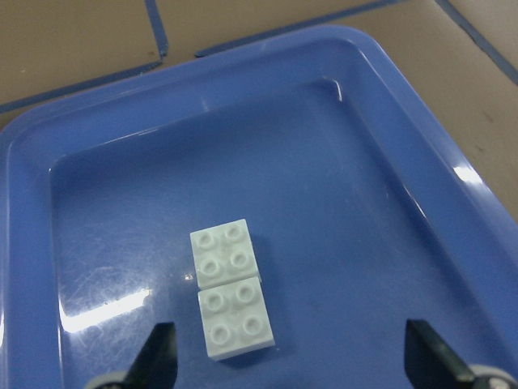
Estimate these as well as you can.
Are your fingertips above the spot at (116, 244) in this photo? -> no
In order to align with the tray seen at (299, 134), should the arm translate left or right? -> right
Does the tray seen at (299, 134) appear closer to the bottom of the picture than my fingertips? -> no
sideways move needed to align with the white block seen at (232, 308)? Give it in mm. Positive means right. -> -26
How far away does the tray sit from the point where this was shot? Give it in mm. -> 264
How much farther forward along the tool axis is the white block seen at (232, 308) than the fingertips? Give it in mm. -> 27
